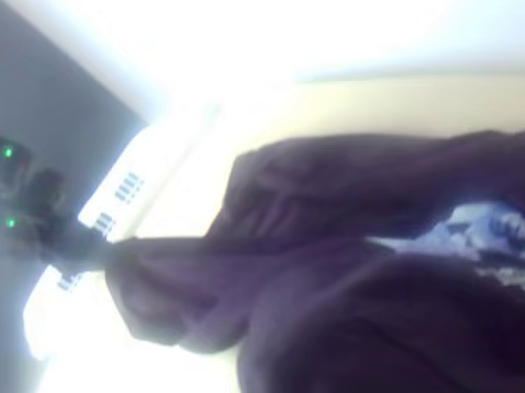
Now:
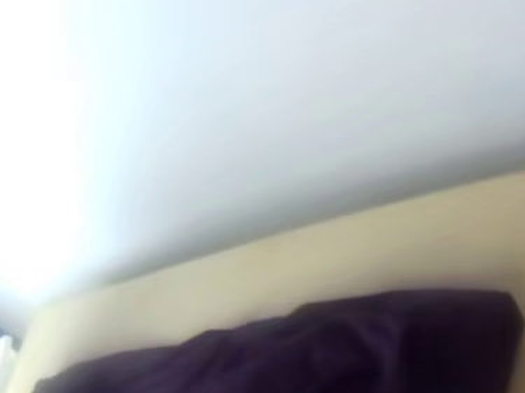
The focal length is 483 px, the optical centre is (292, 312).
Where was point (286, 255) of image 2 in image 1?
out of view
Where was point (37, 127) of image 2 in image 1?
out of view
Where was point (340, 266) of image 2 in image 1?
out of view
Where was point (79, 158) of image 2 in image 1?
out of view
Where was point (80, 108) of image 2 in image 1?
out of view
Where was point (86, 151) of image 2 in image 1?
out of view
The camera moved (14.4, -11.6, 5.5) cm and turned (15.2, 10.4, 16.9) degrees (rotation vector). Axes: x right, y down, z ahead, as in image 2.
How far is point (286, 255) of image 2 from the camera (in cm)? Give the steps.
In image 1: out of view, so can't triangulate
Estimated depth ~ 44.5 cm
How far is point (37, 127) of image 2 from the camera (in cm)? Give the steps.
In image 1: out of view, so can't triangulate
Estimated depth ~ 54.8 cm
